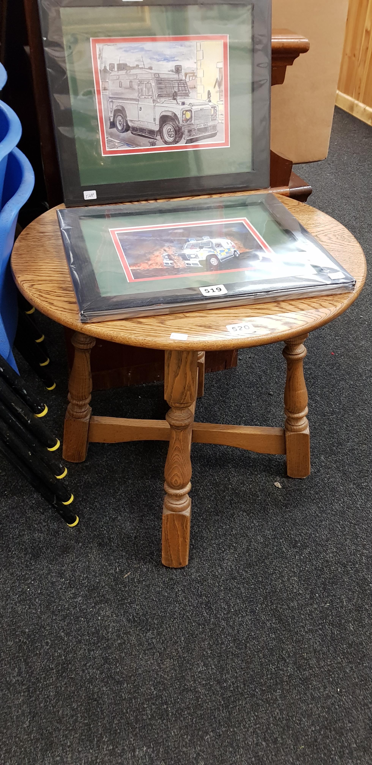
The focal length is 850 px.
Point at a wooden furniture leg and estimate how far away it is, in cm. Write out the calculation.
Location: (178, 456)
Edges: (175, 567), (181, 352)
Size in the image = sqrt((181 - 175)^2 + (567 - 352)^2) = 215 px
Actual size: about 39.0 cm
Depth = focal length * actual size / size in the image = 850 * 39.0 / 215 = 154.2 cm
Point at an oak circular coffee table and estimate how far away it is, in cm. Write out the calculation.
Location: (186, 361)
Edges: (20, 291), (302, 370)
Size in the image = sqrt((302 - 20)^2 + (370 - 291)^2) = 293 px
Actual size: about 51.1 cm
Depth = focal length * actual size / size in the image = 850 * 51.1 / 293 = 148.2 cm
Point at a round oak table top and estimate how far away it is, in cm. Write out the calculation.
Location: (195, 324)
Edges: (20, 291), (354, 297)
Size in the image = sqrt((354 - 20)^2 + (297 - 291)^2) = 334 px
Actual size: about 52.9 cm
Depth = focal length * actual size / size in the image = 850 * 52.9 / 334 = 134.6 cm
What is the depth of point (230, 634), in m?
1.56
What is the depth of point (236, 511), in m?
1.79
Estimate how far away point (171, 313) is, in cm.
134.0
